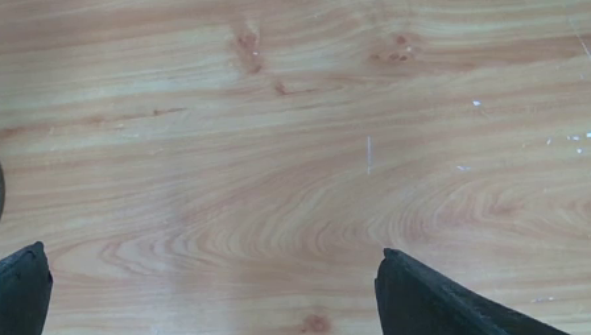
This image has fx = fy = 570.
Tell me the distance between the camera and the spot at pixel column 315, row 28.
35.5 centimetres
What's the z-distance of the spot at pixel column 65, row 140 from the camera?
33.5 centimetres
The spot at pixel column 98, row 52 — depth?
34.2 centimetres
